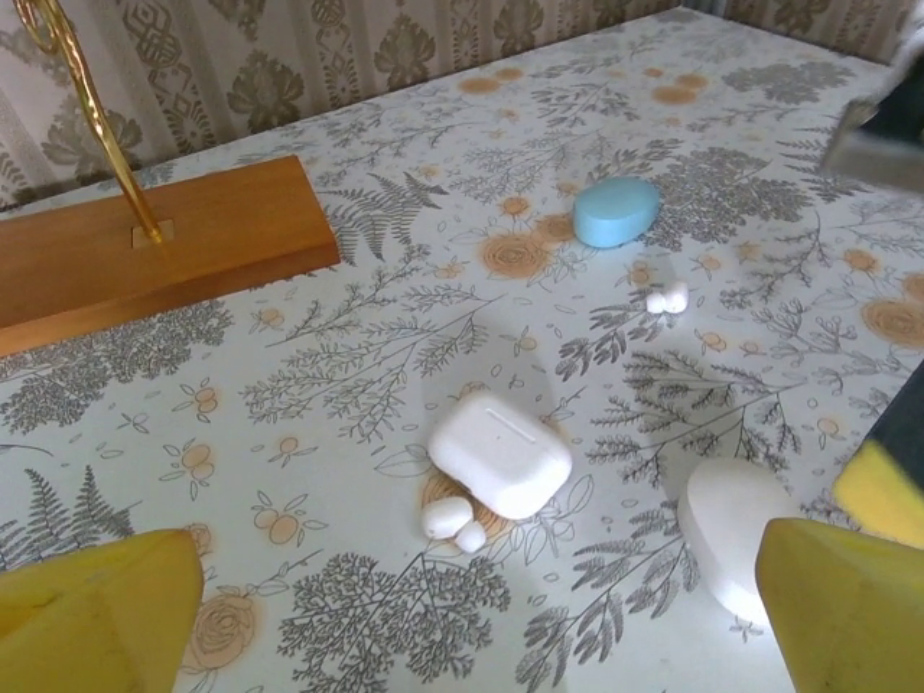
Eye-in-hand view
With the teal case at (617,212) as reference, choose right or left: where is the earbuds in the image?
A: left
B: right
Answer: A
I need to know whether the teal case at (617,212) is narrow enough for fingers that open to 3 cm. Is it?
A: No
B: Yes
Answer: A
If the gripper picked up the earbuds, would it bring it closer to the camera or farther from the camera to place it at the teal case at (617,212)?
A: farther
B: closer
Answer: A
Taking the teal case at (617,212) as the starting point, is the squarish white case at (498,455) up or down in the frame?
A: up
B: down
Answer: B
is the teal case at (617,212) down or up from the earbuds in the frame
A: down
B: up
Answer: B
To end up at the teal case at (617,212), does the squarish white case at (498,455) have to move farther from the camera or closer to it?
A: farther
B: closer
Answer: A
